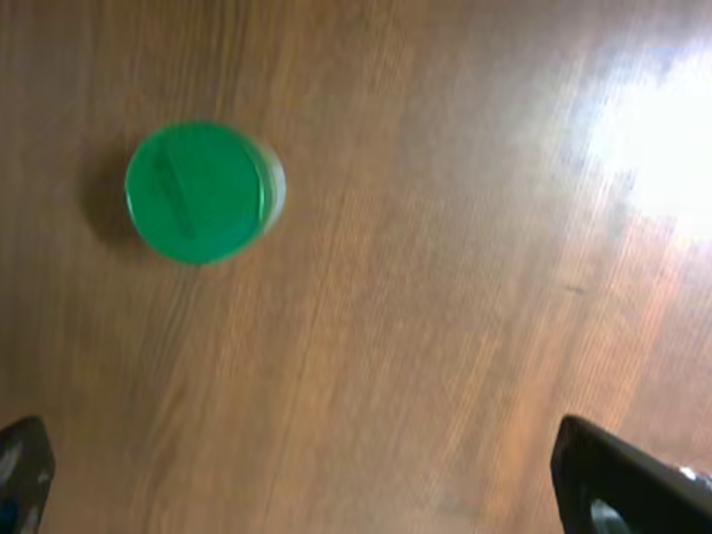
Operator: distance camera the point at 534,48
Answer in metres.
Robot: ~0.283 metres
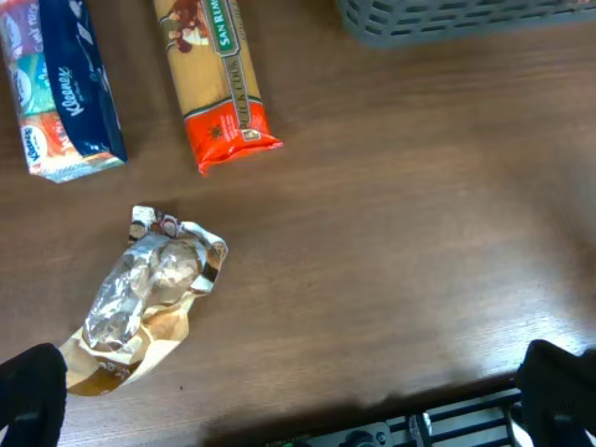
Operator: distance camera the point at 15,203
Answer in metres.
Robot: ~0.422 metres
